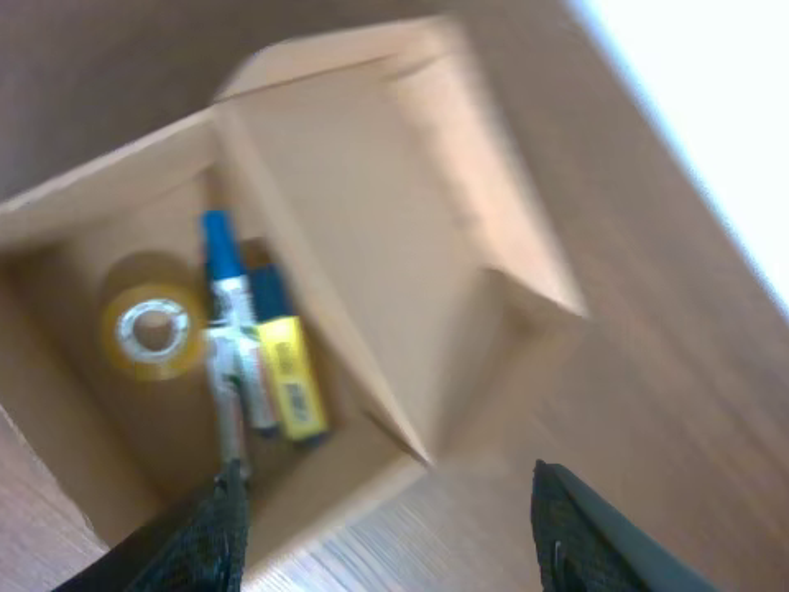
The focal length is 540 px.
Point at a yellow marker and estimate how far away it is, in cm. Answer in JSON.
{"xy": [283, 344], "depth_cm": 32.0}
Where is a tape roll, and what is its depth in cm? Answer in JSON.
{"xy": [155, 323], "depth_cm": 31.2}
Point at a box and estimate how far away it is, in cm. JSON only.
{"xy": [344, 147], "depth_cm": 26.8}
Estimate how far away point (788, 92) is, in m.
0.333
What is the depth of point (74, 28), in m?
0.292
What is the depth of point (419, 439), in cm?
25.8
